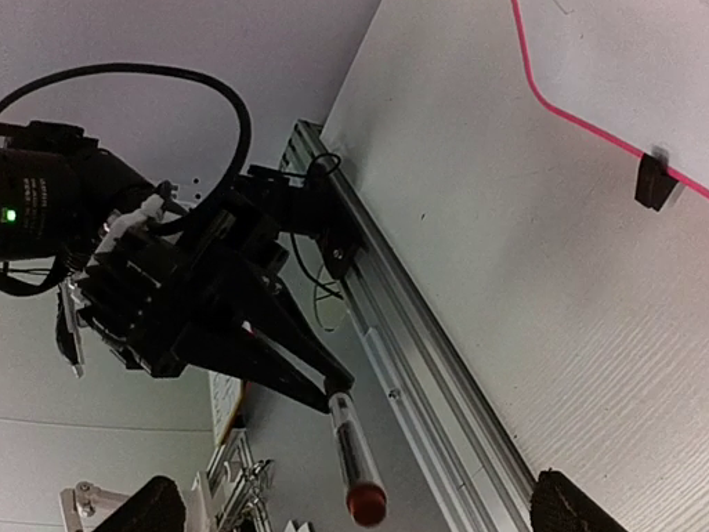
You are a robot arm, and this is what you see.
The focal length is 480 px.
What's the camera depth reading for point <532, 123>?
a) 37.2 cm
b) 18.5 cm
a
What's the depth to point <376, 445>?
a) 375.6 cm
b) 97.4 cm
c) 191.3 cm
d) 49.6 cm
d
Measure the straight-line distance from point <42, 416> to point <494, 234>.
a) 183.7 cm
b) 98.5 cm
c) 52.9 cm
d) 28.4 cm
a
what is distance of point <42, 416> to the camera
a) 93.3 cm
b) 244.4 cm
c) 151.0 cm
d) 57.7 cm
c
